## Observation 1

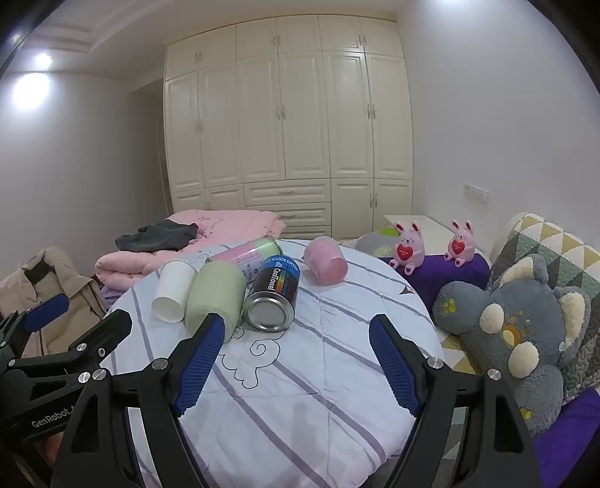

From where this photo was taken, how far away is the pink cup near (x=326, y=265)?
0.367 m
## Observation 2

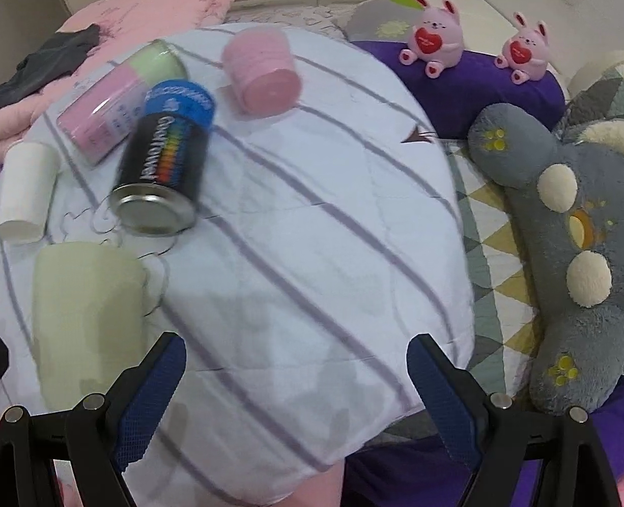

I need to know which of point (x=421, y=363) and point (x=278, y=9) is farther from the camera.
Point (x=278, y=9)
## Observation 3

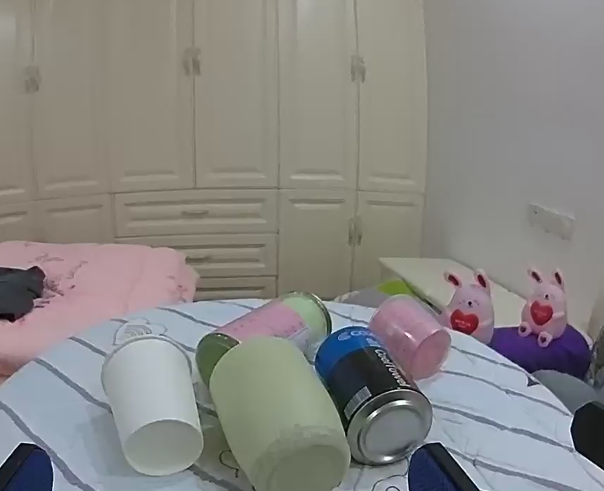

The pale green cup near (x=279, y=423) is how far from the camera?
0.230 m
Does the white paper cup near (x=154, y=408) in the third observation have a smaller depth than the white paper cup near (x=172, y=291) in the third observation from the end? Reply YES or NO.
YES
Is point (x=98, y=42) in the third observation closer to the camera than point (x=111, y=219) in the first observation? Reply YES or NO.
YES
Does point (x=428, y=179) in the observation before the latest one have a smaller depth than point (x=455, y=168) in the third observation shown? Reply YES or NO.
YES
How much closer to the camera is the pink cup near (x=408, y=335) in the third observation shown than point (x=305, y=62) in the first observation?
1.111 m
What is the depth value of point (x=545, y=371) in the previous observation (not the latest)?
0.379 m
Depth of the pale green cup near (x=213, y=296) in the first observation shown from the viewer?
0.264 m
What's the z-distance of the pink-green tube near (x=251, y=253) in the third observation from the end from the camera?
0.390 m
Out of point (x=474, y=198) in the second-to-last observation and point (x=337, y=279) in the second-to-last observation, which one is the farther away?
Point (x=474, y=198) in the second-to-last observation
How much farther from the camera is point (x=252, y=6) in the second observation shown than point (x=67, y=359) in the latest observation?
1.030 m
